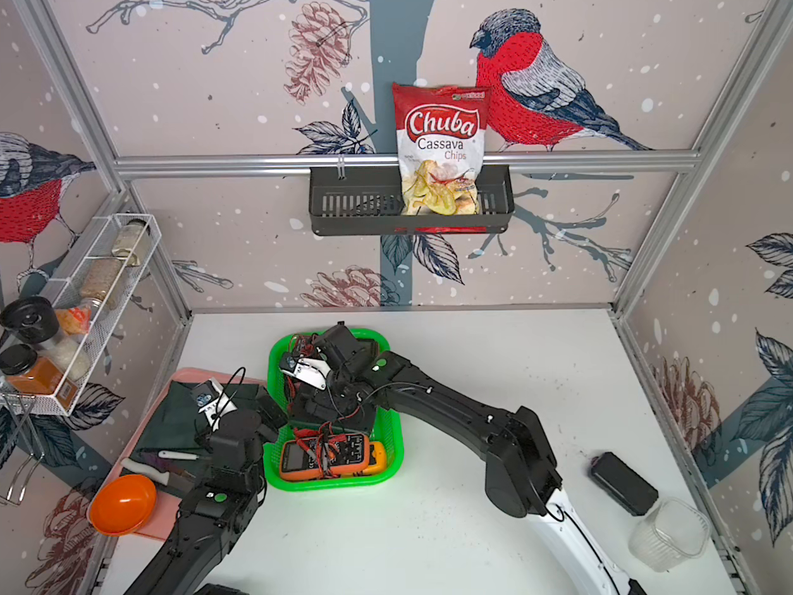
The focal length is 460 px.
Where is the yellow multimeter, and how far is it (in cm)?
(377, 465), 89.6 cm
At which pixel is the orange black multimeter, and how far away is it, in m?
(330, 454), 0.864 m
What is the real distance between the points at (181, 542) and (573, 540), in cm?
50.4
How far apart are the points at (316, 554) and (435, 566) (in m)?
0.217
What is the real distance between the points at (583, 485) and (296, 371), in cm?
62.2
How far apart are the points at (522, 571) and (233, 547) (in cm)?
52.5
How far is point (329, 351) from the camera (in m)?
0.748
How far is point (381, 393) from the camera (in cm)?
69.3
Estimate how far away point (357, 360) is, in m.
0.741
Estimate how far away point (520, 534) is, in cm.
85.5
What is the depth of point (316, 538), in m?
0.857
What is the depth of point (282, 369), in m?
0.834
